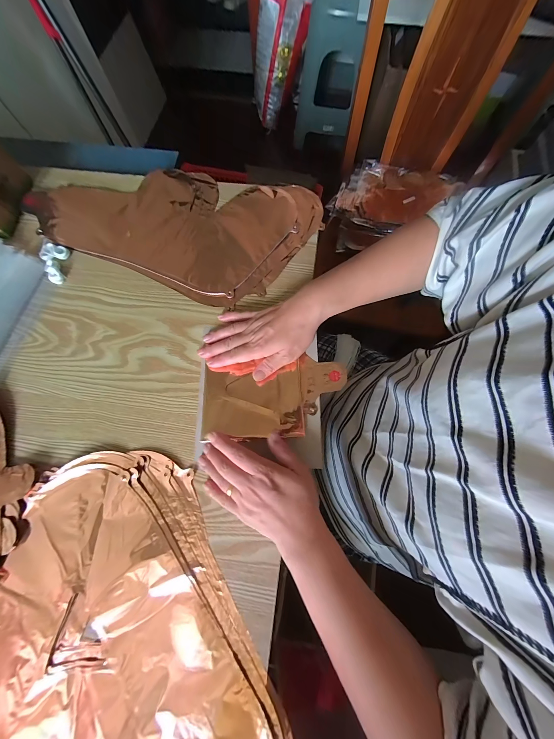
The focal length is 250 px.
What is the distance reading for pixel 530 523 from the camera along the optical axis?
15.2 cm

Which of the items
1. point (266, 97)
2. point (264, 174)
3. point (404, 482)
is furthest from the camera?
point (266, 97)

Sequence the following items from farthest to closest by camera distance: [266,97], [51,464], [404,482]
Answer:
1. [266,97]
2. [51,464]
3. [404,482]

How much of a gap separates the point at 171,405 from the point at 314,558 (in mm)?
249

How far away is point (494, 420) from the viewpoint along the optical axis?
188 mm

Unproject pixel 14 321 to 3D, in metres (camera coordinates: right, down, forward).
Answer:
(-0.404, -0.074, 0.380)

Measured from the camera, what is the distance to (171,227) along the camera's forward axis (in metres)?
0.41

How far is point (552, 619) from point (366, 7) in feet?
6.68

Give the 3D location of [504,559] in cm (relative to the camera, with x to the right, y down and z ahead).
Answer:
(14.4, 12.1, 15.6)

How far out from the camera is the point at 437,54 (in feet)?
1.86

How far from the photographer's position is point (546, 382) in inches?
6.41

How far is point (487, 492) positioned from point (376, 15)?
105.4 centimetres

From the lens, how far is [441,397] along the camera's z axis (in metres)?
0.23

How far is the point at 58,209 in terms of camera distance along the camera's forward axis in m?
0.43

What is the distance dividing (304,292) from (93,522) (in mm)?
384

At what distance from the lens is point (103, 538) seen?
297 millimetres

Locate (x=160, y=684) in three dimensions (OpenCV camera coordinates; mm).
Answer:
(-125, 336, 263)

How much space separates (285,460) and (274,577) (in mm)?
137

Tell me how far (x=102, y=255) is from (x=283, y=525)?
0.48 m

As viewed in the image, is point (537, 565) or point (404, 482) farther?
point (404, 482)

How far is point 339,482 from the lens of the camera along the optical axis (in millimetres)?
388

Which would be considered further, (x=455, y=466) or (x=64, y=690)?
(x=64, y=690)
